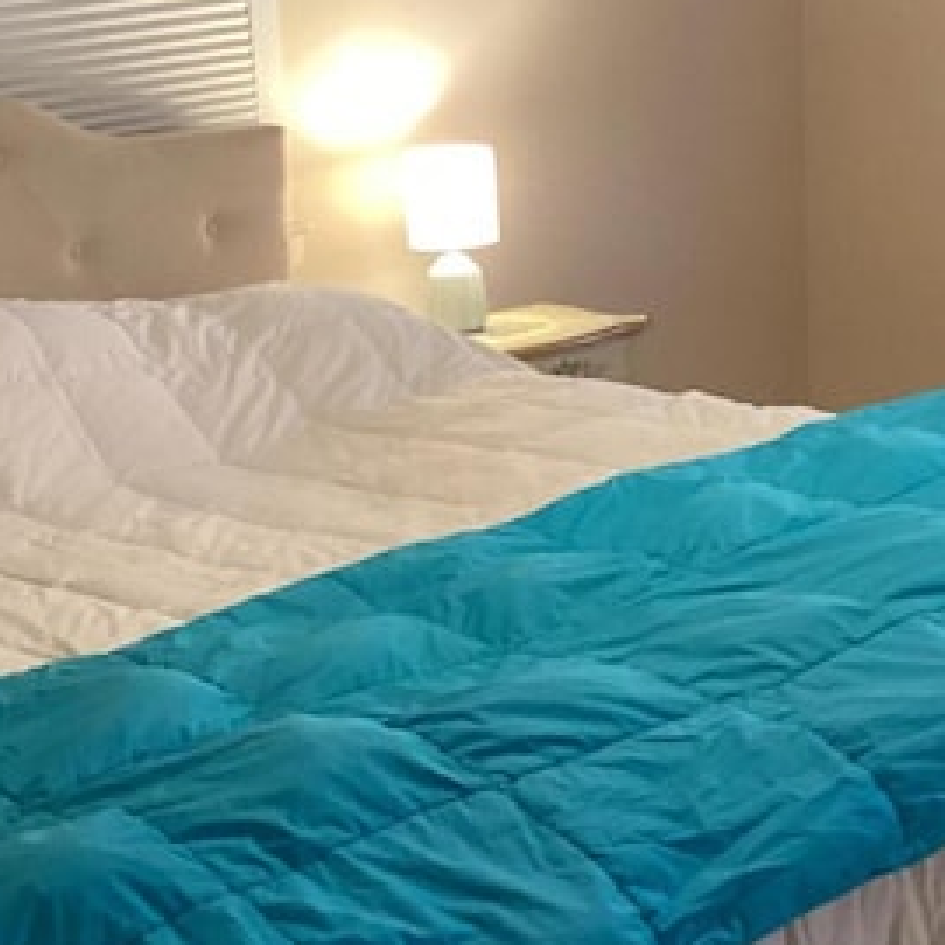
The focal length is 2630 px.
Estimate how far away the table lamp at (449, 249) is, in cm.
434.8
